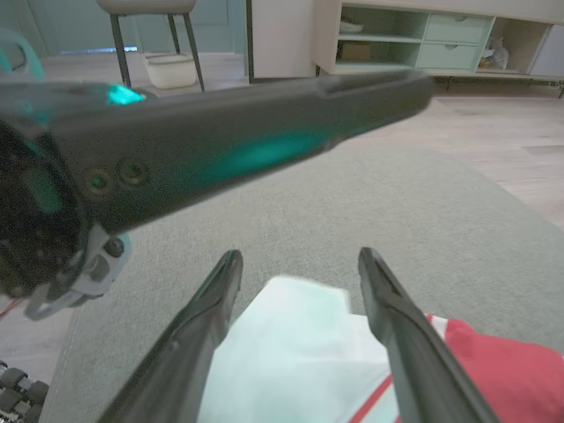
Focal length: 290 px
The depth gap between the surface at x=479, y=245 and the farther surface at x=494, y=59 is 176.3 cm.
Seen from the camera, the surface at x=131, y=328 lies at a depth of 20.7 cm.
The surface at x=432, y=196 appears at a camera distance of 32.9 cm.
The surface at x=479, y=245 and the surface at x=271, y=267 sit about 19.4 cm from each other.
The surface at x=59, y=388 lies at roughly 17.6 cm from the camera.
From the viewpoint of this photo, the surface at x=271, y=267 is 23.8 cm away.
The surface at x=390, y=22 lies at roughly 182.8 cm from the camera.
